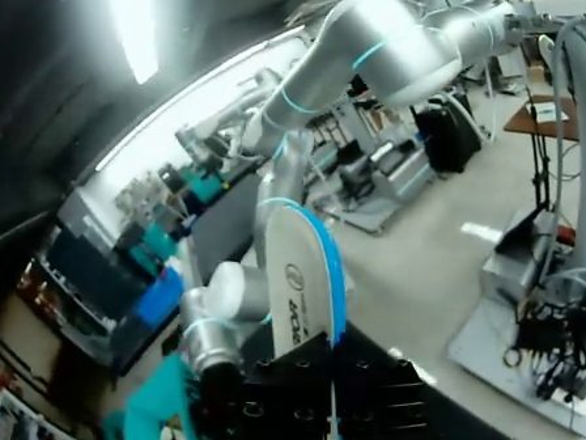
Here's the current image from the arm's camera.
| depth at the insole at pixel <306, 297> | 0.13 meters |
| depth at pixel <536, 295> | 0.71 meters |
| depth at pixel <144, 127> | 4.33 meters |
